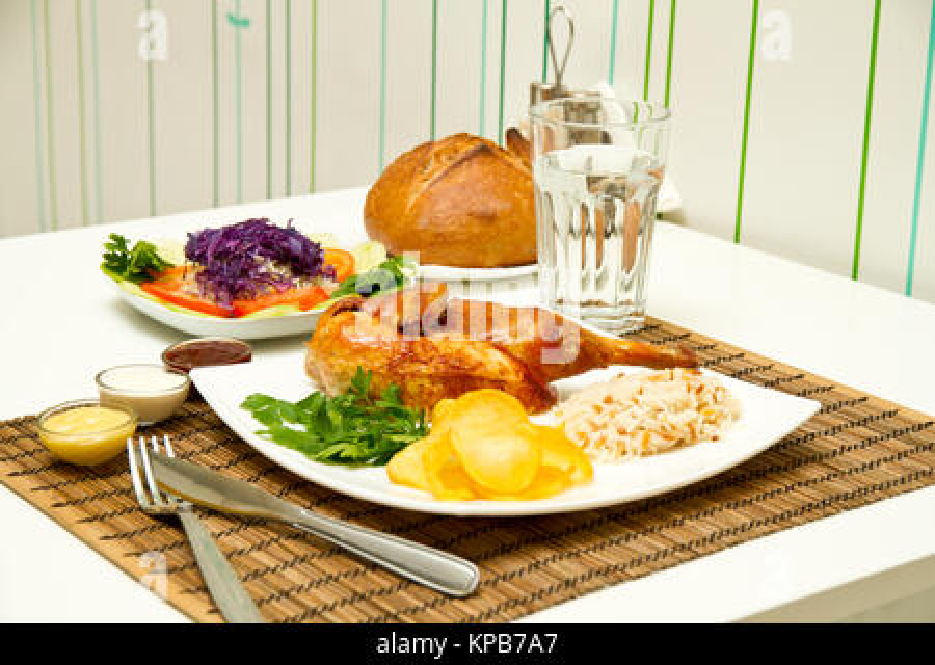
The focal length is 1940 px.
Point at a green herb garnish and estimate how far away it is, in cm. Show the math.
Location: (341, 424)
Endpoints: (242, 406), (426, 429)
Span in pixels = √((426 − 242)² + (429 − 406)²) = 185 px
Actual span ≈ 8.9 cm
Depth = focal length × actual span ÷ span in pixels = 1940 × 8.9 ÷ 185 = 93.3 cm
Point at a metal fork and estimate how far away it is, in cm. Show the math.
Location: (194, 533)
Endpoints: (127, 439), (250, 622)
Span in pixels = √((250 − 127)² + (622 − 439)²) = 220 px
Actual span ≈ 9.3 cm
Depth = focal length × actual span ÷ span in pixels = 1940 × 9.3 ÷ 220 = 82.0 cm
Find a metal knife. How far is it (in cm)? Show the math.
Location: (316, 524)
Endpoints: (154, 466), (474, 582)
Span in pixels = √((474 − 154)² + (582 − 466)²) = 340 px
Actual span ≈ 14.8 cm
Depth = focal length × actual span ÷ span in pixels = 1940 × 14.8 ÷ 340 = 84.4 cm
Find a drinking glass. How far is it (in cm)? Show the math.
Location: (597, 204)
Endpoints: (597, 325), (599, 96)
Span in pixels = √((599 − 597)² + (325 − 96)²) = 229 px
Actual span ≈ 13.5 cm
Depth = focal length × actual span ÷ span in pixels = 1940 × 13.5 ÷ 229 = 114.4 cm
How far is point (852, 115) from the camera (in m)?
1.251
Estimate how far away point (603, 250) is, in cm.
114.5
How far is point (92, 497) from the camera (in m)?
0.891
